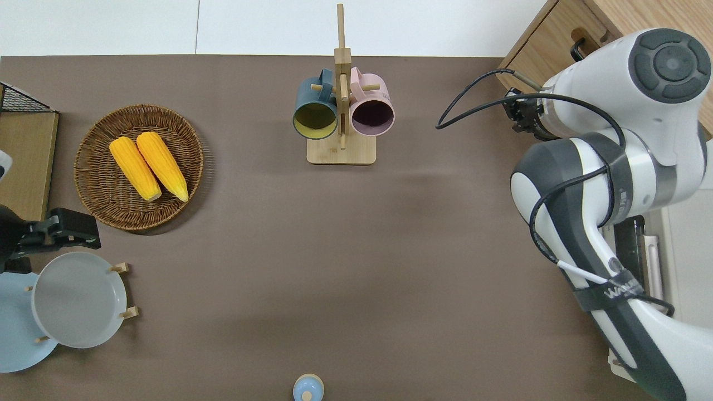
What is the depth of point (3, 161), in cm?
35.3
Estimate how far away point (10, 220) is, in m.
0.394
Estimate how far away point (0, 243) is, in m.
0.378
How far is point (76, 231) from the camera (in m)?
0.439
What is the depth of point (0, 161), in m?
0.350
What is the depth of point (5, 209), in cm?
39.8
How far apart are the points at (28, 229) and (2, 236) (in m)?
0.031
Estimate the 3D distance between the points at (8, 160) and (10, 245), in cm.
9.2
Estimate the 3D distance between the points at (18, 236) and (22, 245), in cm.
3.2
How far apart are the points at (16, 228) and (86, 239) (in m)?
0.088
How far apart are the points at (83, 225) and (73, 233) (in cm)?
1.5
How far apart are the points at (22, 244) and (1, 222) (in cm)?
5.1
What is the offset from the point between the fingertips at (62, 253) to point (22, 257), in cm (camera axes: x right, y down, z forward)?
-4.2, 0.3, -1.3
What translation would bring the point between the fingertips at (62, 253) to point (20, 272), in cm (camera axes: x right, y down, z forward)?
-3.5, 2.0, -2.3
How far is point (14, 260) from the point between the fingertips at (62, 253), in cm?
4.8
